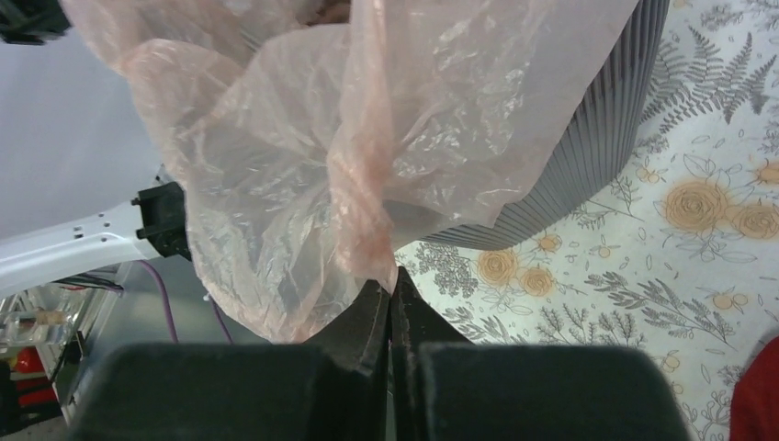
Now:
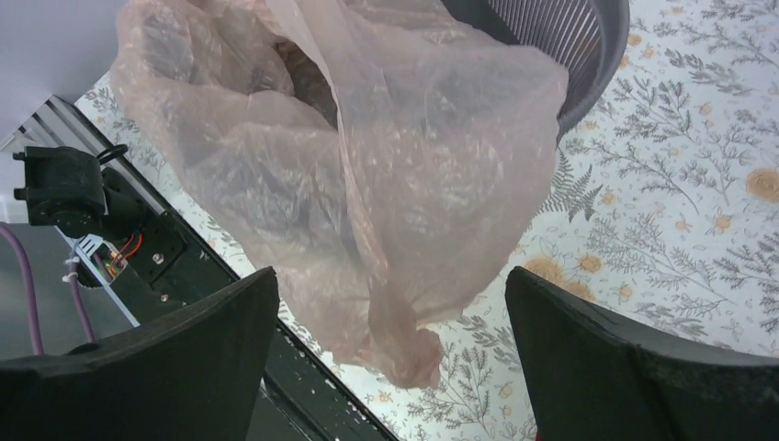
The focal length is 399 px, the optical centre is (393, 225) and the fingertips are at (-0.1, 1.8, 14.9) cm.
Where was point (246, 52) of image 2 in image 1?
[261, 26]
